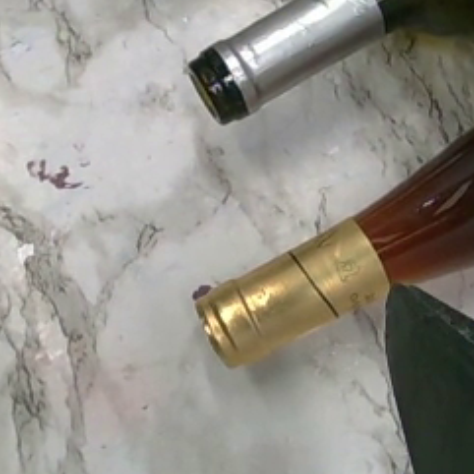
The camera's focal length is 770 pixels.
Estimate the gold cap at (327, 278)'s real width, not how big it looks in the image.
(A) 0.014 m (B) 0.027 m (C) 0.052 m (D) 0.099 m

(B)

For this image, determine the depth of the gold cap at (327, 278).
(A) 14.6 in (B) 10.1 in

(B)

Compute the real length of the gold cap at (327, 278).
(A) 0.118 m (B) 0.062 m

(B)

